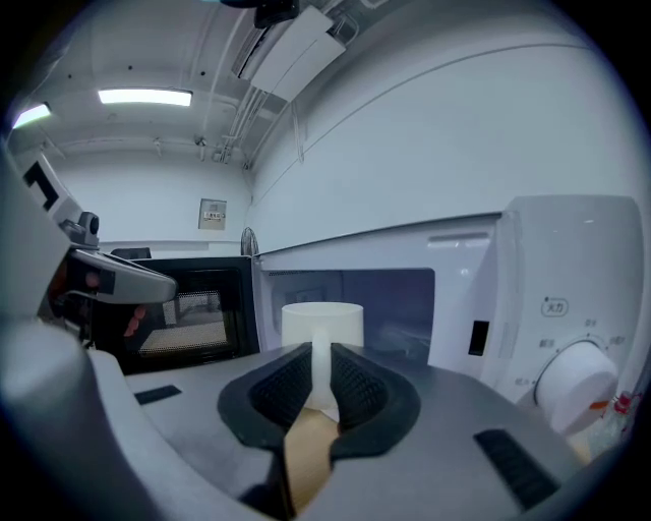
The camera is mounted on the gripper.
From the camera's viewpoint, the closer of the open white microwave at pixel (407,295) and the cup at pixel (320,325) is the cup.
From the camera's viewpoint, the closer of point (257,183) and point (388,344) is point (388,344).
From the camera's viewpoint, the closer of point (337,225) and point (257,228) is point (337,225).
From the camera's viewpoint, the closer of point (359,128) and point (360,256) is point (360,256).
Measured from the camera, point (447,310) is 7.9 centimeters away.
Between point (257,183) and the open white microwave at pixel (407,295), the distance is 287.4 centimeters.
